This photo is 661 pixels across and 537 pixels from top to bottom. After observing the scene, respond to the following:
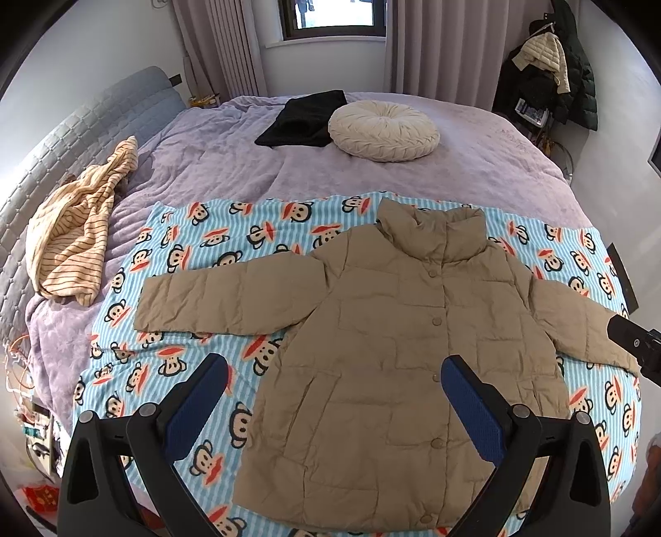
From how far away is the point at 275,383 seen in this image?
0.375 meters

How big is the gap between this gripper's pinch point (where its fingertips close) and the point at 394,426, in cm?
25.4

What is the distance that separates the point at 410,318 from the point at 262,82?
1.916 meters

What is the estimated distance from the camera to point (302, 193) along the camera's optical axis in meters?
0.655

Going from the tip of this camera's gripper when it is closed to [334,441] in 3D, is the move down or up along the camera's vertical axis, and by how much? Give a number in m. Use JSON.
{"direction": "down", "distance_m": 0.189}

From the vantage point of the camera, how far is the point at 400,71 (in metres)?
1.192

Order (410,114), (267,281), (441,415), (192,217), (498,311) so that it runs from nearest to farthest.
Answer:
(441,415)
(498,311)
(267,281)
(192,217)
(410,114)

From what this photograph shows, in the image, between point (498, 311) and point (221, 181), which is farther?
point (221, 181)

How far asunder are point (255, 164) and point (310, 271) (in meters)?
0.520

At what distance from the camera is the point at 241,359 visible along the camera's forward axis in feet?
1.382

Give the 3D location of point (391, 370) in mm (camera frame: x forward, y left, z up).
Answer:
(361, -89, -135)

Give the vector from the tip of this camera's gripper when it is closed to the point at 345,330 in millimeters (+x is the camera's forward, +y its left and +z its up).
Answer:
(276, -21, -44)

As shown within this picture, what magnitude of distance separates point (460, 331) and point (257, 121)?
1.190 meters

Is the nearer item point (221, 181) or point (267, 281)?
point (267, 281)

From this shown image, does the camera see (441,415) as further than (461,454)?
Yes

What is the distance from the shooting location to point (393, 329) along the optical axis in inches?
15.79

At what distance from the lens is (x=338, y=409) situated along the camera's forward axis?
334 millimetres

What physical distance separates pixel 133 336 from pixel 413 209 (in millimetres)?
694

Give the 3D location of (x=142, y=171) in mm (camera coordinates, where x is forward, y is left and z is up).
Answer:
(763, 789, 459)

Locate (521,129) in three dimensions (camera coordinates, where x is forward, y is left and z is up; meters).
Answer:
(1.245, -1.415, 1.142)

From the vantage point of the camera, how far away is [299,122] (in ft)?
2.648

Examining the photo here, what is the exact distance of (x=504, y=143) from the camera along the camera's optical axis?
2.520 ft

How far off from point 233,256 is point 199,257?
0.090 metres

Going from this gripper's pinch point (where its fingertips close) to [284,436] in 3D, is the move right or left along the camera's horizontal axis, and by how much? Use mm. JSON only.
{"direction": "left", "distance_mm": 71}

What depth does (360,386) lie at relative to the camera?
0.351m

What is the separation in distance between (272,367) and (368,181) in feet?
1.728

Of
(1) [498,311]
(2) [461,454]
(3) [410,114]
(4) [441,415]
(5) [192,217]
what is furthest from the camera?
(3) [410,114]
